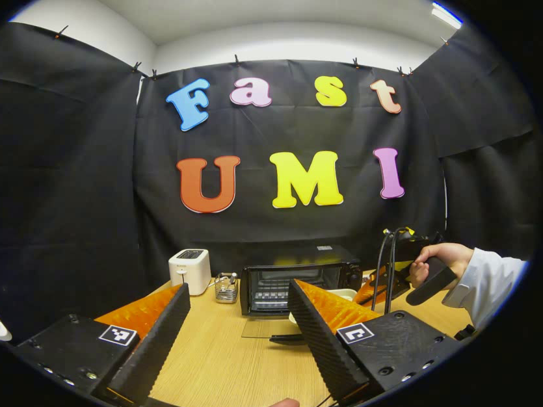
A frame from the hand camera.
The camera depth at the spot at (235,90) is 926 millimeters.
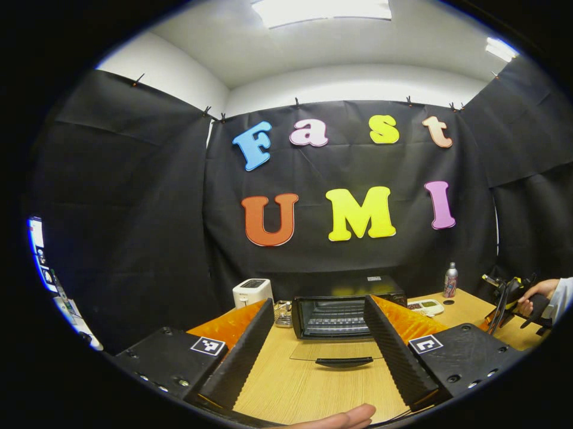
The camera depth at the spot at (282,311) is 667 millimeters.
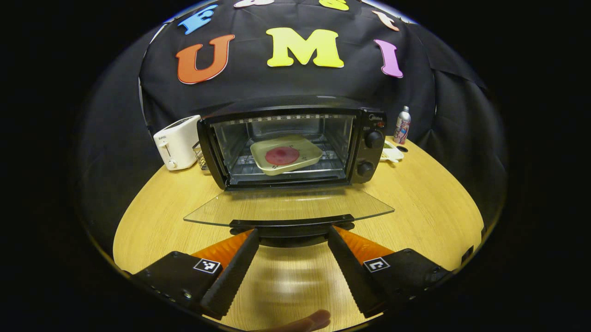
The camera depth at the black electric oven seen at (370,138) is 213 millimeters.
